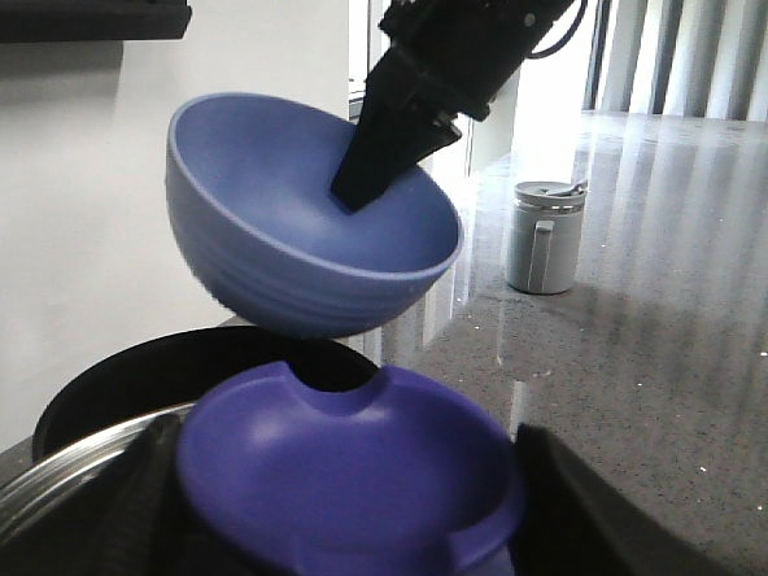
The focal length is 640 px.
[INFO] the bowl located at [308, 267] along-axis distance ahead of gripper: 13.2 cm
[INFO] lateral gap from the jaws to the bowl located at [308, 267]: Left by 1.5 cm
